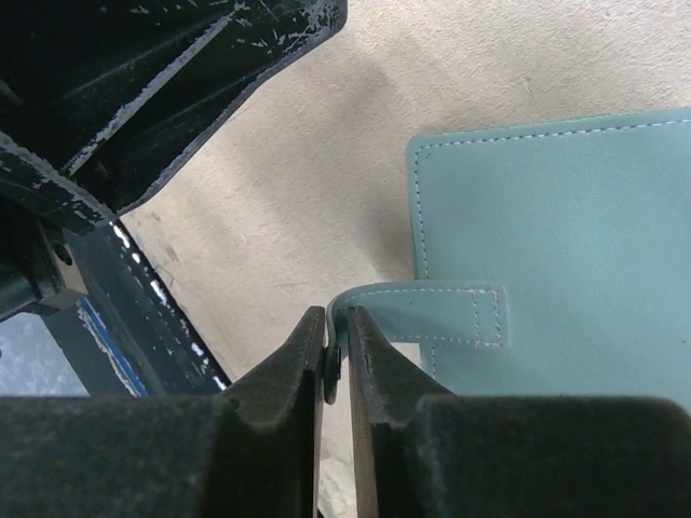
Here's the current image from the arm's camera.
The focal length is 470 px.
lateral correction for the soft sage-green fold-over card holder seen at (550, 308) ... Right by 6 centimetres.
